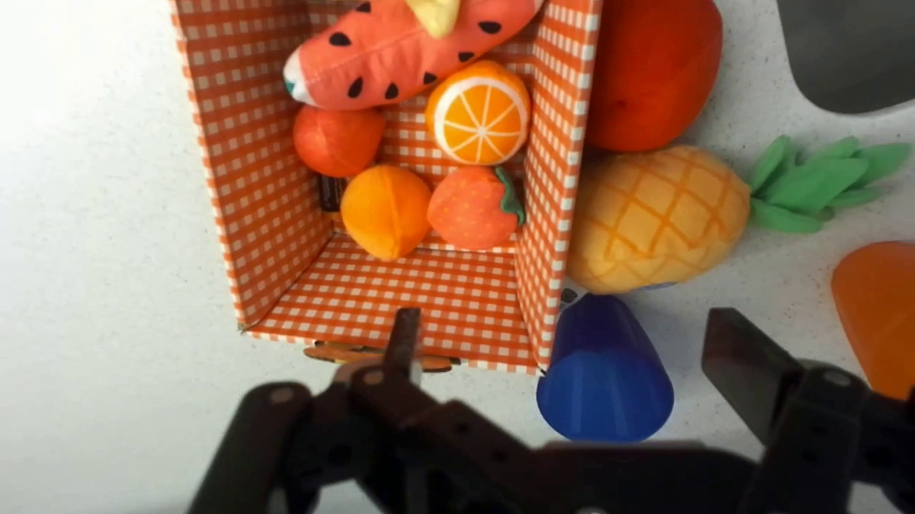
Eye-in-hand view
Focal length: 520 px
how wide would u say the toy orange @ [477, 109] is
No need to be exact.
5 cm
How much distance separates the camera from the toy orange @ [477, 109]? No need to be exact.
27 cm
